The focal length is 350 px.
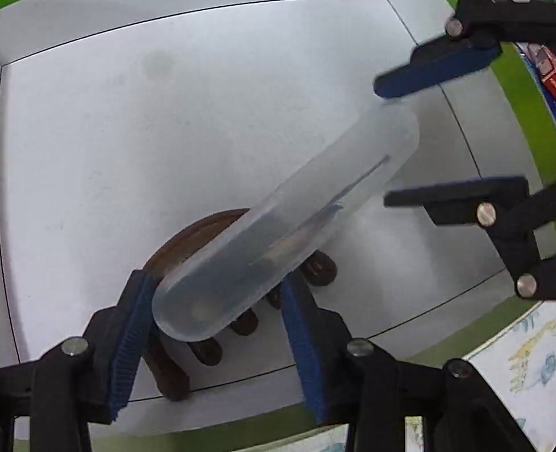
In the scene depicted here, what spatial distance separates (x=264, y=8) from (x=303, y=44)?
3.8cm

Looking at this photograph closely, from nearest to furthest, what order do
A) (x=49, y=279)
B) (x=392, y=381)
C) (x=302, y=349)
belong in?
1. (x=392, y=381)
2. (x=302, y=349)
3. (x=49, y=279)

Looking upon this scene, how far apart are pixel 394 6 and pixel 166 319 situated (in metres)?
0.246

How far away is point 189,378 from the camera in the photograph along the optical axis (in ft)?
0.458

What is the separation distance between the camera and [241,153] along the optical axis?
0.167m

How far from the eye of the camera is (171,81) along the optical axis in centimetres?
16.9

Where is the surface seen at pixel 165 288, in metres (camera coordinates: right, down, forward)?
(-0.042, 0.024, 0.126)

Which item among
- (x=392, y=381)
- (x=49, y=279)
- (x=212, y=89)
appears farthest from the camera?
(x=212, y=89)

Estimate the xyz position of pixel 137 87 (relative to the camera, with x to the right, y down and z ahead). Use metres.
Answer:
(-0.074, -0.074, 0.165)

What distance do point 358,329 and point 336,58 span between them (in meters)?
0.149

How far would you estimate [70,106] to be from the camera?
0.156 meters

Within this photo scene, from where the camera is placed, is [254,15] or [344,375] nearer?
[344,375]

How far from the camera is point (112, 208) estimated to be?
15.1cm

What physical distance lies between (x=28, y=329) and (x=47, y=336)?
11mm

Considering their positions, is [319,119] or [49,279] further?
[319,119]

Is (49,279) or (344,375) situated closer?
(344,375)

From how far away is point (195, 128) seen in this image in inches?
6.53

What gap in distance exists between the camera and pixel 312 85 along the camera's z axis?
7.15 inches

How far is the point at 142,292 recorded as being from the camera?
11.2 centimetres

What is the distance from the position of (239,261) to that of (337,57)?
0.444 ft

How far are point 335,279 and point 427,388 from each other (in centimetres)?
8.9

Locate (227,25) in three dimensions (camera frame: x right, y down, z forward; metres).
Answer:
(-0.027, -0.119, 0.182)

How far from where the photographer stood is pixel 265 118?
0.567ft
